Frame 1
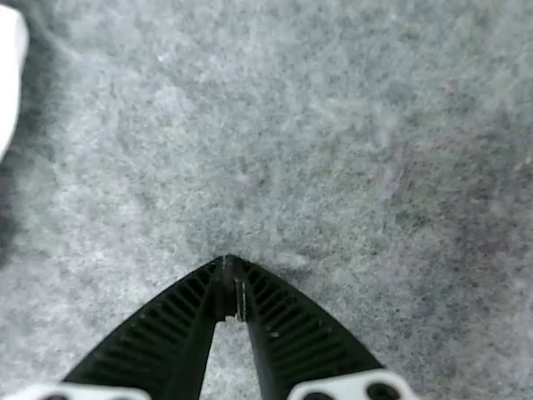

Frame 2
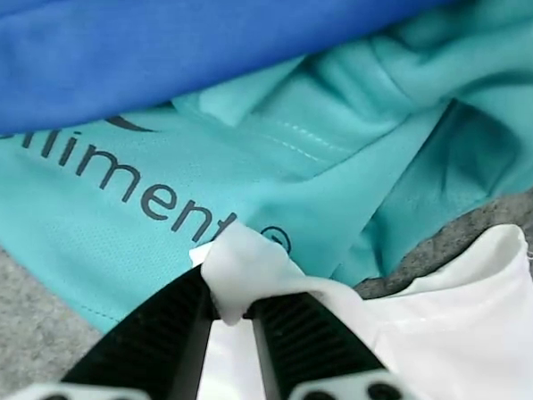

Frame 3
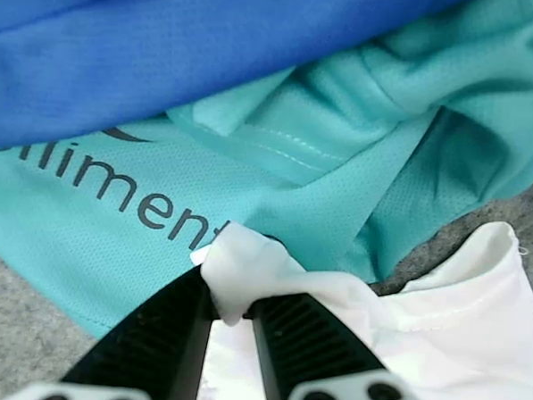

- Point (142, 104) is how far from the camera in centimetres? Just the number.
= 8.7
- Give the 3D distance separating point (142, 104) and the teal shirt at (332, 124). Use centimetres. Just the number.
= 4.8
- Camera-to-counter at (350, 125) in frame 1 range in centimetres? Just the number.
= 10.5
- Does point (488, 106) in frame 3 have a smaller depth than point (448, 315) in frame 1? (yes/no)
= Yes.
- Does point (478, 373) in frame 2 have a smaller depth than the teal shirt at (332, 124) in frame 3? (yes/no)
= No.
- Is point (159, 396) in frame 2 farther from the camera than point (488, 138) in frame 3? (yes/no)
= No.
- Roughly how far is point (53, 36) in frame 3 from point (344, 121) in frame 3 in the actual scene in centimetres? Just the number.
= 7.0
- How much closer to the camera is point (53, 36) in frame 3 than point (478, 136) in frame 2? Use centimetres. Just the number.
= 2.4
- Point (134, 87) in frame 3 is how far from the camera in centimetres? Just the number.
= 8.5
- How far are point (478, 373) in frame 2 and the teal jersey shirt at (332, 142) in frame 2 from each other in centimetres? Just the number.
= 10.8
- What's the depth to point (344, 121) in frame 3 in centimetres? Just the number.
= 10.6
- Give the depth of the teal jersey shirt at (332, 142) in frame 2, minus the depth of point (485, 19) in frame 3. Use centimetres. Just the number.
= 2.4
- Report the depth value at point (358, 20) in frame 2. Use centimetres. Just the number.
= 7.8
